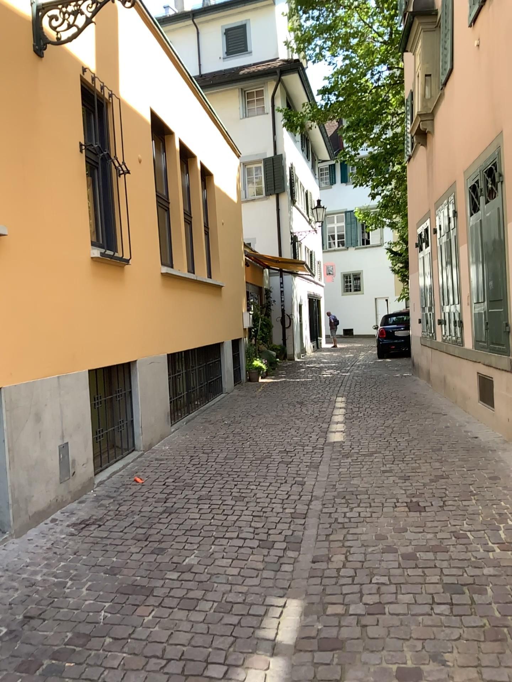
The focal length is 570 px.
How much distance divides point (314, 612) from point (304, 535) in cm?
97

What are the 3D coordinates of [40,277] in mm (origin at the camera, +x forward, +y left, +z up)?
(4281, 1636, 467)

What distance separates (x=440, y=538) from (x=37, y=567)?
2.45 metres

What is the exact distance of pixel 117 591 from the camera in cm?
306

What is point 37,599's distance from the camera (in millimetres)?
3000

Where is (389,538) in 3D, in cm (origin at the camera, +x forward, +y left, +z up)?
(359, -84, -126)

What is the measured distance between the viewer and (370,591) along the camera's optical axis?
2.94 metres

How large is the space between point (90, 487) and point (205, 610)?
2.29 metres

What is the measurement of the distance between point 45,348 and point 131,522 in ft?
4.73

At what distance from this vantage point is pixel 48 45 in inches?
178

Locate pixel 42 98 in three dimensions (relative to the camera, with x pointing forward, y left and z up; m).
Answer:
(4.47, 1.69, 1.90)

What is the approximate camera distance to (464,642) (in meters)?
2.45

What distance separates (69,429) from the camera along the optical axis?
4613 millimetres

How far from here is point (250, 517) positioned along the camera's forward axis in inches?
163

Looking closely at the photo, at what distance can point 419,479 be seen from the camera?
470 centimetres

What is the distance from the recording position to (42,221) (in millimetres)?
4363
